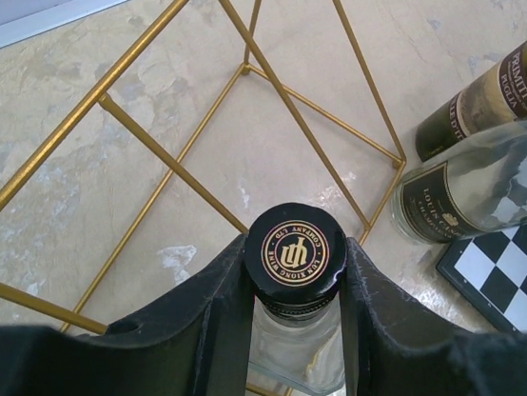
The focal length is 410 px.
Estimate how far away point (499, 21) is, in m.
0.563
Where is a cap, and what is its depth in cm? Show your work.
Location: (294, 258)
Opposite edges: (244, 261), (344, 261)
Size in the image = 344 - 244 = 100 px
True size ~ 2.7 cm
Distance from the camera = focal length * true size / size in the image = 410 * 2.7 / 100 = 11.1 cm
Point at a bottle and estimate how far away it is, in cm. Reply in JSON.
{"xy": [513, 172], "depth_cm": 28.0}
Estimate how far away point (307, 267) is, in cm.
11.0
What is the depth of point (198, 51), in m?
0.422
